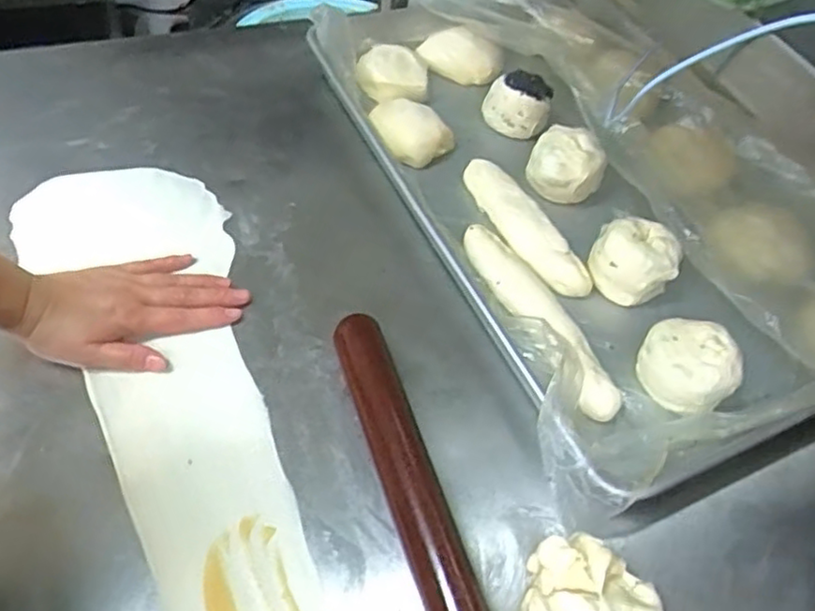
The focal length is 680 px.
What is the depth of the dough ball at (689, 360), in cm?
54.3
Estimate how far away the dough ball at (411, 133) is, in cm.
69.8
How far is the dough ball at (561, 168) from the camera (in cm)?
67.2
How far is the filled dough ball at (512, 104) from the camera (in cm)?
74.1
